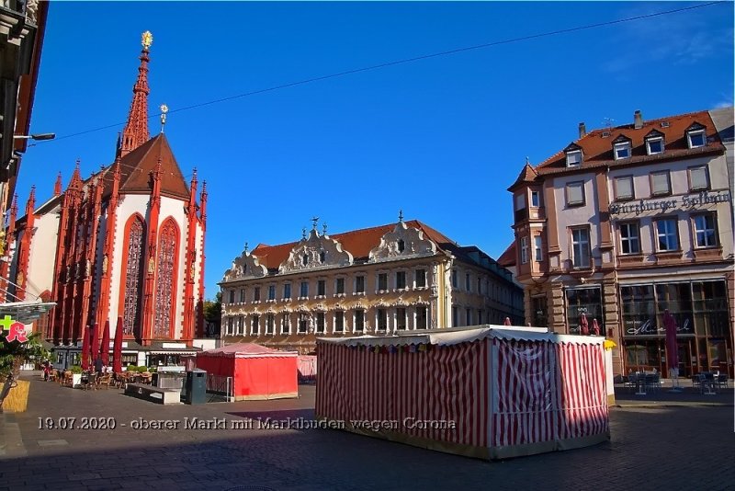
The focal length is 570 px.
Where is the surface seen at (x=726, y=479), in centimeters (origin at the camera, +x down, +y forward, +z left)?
(378, 925, -580)

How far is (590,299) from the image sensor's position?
1401 inches

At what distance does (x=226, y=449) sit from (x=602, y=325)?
2874 centimetres

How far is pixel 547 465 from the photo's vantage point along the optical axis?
10711 mm

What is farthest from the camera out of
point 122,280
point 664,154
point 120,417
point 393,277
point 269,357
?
point 122,280

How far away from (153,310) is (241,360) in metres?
38.1

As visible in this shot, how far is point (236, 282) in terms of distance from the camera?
58125 millimetres

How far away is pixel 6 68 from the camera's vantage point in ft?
32.8

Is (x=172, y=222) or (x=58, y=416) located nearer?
(x=58, y=416)

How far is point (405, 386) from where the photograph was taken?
13.5m

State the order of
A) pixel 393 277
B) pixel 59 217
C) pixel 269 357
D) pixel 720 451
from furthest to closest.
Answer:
pixel 59 217, pixel 393 277, pixel 269 357, pixel 720 451

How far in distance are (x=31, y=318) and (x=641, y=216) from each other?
35361 millimetres

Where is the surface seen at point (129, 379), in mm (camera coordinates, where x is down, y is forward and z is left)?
(7689, 32906, 13713)

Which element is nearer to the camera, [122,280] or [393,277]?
[393,277]

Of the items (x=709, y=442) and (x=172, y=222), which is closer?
(x=709, y=442)

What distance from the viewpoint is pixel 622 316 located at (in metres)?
34.7

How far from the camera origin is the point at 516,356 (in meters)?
11.9

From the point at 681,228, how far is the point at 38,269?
67.6 meters

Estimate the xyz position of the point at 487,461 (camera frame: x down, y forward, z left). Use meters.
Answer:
(4.17, 11.07, -2.32)

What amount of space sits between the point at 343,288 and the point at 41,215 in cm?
4481

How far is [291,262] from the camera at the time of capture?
54.1 metres

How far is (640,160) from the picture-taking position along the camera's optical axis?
35406 mm

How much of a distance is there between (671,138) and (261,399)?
29414 mm
